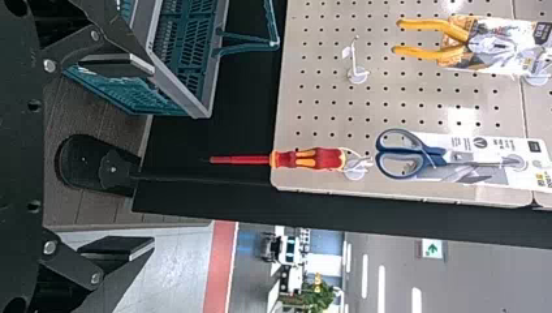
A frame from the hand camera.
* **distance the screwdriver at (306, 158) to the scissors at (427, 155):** 0.155 m.
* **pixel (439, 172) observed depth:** 0.359 m.
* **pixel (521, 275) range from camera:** 3.481 m.
